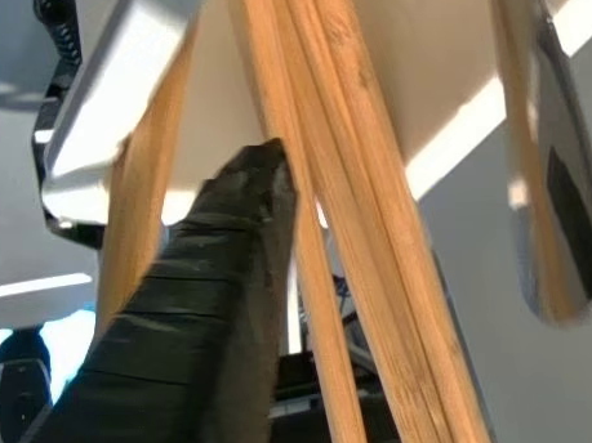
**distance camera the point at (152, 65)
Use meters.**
0.147 metres

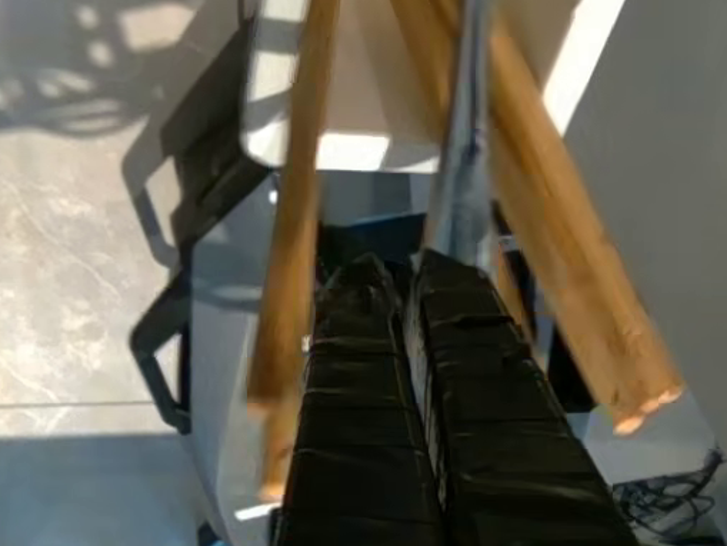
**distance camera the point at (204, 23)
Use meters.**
0.878 metres

